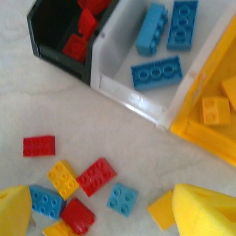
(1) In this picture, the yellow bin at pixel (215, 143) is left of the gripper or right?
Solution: Right.
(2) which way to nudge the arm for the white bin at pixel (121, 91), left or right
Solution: Right.
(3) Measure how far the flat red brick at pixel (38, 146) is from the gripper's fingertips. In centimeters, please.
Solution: 24.7 centimeters.
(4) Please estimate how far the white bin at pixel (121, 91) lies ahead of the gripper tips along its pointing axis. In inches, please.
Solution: 7.3 inches.
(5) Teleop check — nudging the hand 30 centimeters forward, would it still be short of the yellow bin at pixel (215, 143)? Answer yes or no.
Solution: No.
